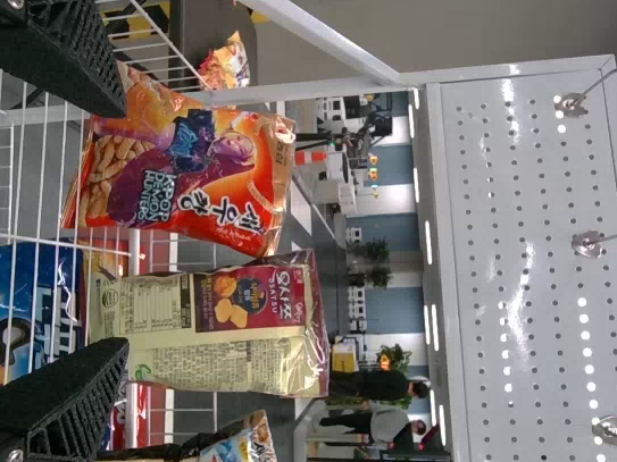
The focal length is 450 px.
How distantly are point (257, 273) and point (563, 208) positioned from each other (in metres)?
0.313

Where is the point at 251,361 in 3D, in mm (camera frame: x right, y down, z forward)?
(-55, 126, 431)

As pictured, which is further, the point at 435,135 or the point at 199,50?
the point at 199,50

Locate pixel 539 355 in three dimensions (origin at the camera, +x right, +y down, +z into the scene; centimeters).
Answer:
(22.3, 12.1, 43.4)

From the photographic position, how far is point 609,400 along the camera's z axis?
0.419 meters

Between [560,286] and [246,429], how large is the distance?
33.7cm

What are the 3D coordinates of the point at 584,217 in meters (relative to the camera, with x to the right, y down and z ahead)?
(0.273, -0.014, 0.441)

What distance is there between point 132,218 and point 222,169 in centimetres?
9.9

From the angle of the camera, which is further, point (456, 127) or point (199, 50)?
point (199, 50)

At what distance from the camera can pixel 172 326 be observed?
0.413 meters

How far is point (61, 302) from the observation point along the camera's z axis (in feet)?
1.497

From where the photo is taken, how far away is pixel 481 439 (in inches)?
17.02

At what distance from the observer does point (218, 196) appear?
44.8 cm

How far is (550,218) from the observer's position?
1.464ft

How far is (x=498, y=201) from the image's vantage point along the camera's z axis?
0.456m

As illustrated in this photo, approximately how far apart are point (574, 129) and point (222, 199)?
14.34 inches

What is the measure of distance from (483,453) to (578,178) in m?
0.286

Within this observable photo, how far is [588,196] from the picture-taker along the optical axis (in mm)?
443

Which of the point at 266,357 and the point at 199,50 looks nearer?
the point at 266,357

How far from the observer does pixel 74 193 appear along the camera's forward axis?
0.433 m

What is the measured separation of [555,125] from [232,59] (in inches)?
43.00
